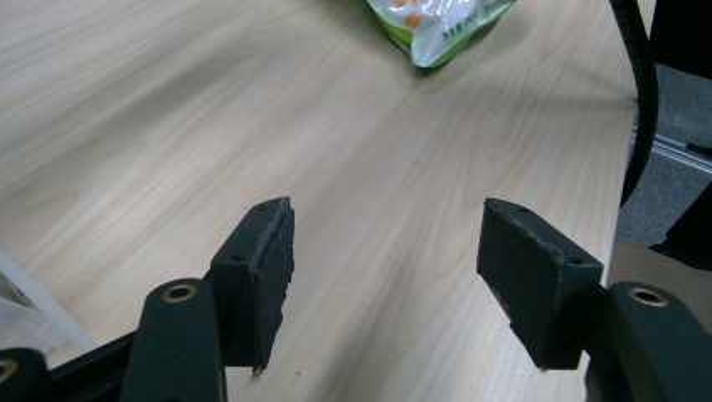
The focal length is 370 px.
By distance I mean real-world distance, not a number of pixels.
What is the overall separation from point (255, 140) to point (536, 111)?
6.88 inches

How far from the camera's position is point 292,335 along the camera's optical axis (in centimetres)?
14.5

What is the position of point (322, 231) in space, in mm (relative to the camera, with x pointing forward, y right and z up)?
(173, -16, -14)

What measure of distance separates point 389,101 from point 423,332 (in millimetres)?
141

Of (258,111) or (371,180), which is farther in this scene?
(258,111)

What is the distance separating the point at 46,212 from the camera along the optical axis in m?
0.169

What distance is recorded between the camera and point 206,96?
0.724 ft

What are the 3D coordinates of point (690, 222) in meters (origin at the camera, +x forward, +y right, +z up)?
(0.353, 0.325, -0.021)

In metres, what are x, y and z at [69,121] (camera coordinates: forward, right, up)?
(0.202, -0.161, 0.045)

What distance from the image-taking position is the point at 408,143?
8.22 inches

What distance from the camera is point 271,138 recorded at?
0.671 ft

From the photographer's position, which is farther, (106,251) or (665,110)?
(665,110)

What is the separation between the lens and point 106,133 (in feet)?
0.653

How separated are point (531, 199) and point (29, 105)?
0.287m

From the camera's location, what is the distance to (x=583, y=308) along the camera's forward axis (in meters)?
0.071

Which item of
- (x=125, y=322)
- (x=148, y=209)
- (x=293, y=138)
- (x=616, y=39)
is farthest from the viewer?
(x=616, y=39)

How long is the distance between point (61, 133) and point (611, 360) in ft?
0.834

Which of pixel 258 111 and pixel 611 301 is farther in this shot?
pixel 258 111

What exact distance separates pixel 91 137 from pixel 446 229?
0.196m

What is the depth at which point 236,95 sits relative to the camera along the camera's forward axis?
8.78 inches

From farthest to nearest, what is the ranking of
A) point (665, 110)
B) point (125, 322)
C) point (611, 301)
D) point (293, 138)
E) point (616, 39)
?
point (665, 110), point (616, 39), point (293, 138), point (125, 322), point (611, 301)

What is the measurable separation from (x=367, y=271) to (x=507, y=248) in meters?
0.083

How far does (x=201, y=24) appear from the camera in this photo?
263mm
